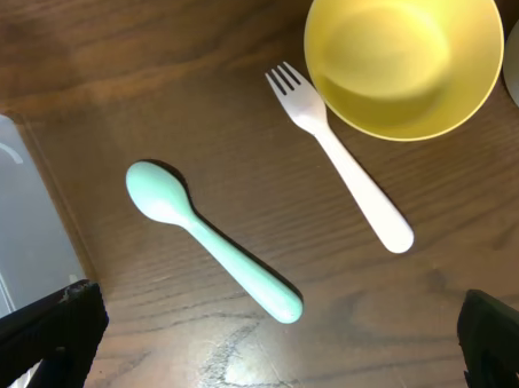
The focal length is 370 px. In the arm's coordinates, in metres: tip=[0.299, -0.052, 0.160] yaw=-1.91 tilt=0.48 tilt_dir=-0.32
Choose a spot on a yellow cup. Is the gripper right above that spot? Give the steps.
Yellow cup: at (406, 32)
Spot straight below the gripper: (279, 242)
Gap right in the picture ≈ 0.090 m
Gap up in the picture ≈ 0.151 m
Picture right, in the arm's axes = (cos(yaw), sin(yaw)) = (cos(-1.91), sin(-1.91)) = (-0.333, -0.943)
Picture up, in the arm's axes = (-sin(yaw), cos(yaw)) = (0.943, -0.333)
Move = gap right · picture right + gap up · picture up = 0.090 · (-0.333, -0.943) + 0.151 · (0.943, -0.333) = (0.112, -0.135) m
Target = tip + move = (0.299, -0.052) + (0.112, -0.135) = (0.411, -0.187) m
Distance to move = √(0.112² + (-0.135)²) = 0.175 m
Lined up (within 0.02 m)? 0.175 ≥ 0.02, so no
